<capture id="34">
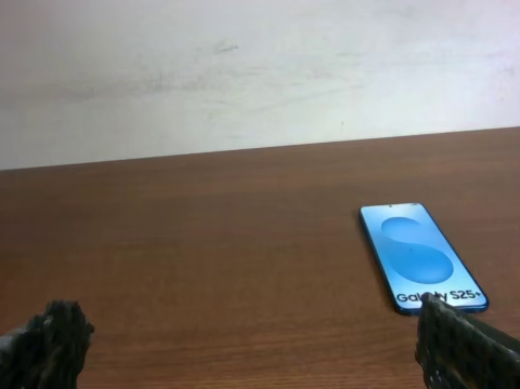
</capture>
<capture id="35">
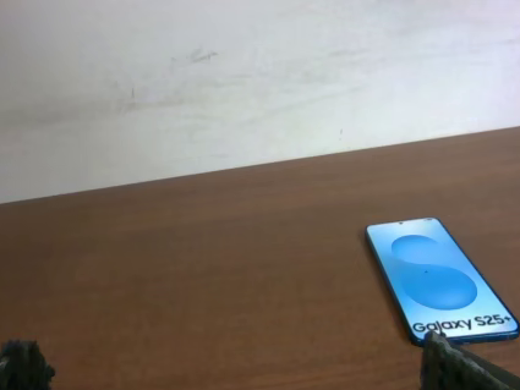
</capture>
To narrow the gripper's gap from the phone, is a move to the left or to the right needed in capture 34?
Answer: right
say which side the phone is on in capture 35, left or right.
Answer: right
